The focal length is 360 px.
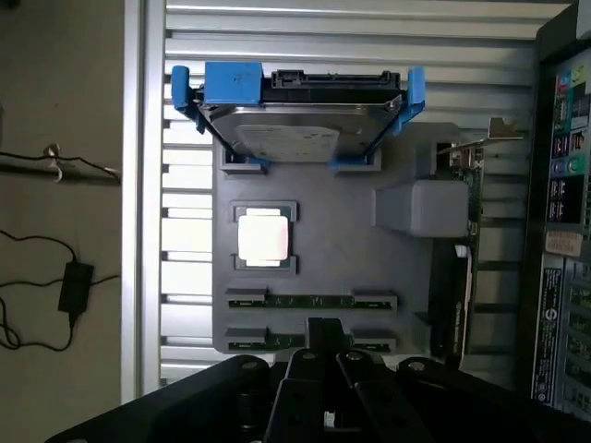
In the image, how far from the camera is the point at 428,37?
0.321m

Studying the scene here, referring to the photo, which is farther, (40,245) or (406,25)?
(40,245)

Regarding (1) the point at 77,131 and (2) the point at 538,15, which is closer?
(2) the point at 538,15

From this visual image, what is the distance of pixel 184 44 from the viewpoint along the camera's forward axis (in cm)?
32.8

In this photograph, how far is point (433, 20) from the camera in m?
0.321

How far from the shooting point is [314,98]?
0.558 ft

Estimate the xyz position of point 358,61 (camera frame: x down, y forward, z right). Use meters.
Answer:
(-0.148, 0.324, 0.057)

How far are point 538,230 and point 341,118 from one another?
229 millimetres

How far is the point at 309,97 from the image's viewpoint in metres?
0.170

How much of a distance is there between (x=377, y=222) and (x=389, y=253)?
31 mm

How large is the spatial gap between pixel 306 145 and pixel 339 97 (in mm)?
74

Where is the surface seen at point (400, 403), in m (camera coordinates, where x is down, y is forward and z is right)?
(0.040, 0.082, 0.024)

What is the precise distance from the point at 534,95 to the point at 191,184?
12.27 inches

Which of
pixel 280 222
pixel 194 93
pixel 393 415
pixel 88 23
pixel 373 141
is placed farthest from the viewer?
pixel 88 23

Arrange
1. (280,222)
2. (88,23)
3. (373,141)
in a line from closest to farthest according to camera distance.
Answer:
(373,141)
(280,222)
(88,23)

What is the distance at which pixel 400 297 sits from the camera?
12.65 inches

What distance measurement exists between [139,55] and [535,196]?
1.204ft

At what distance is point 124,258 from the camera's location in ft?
1.095

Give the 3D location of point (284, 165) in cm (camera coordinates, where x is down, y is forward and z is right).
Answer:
(-5.3, 31.9, -0.9)

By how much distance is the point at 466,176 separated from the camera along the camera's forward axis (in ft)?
0.835

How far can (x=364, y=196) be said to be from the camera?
319 millimetres

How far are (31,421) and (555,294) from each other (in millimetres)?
1594

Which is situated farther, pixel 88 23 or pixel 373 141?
pixel 88 23
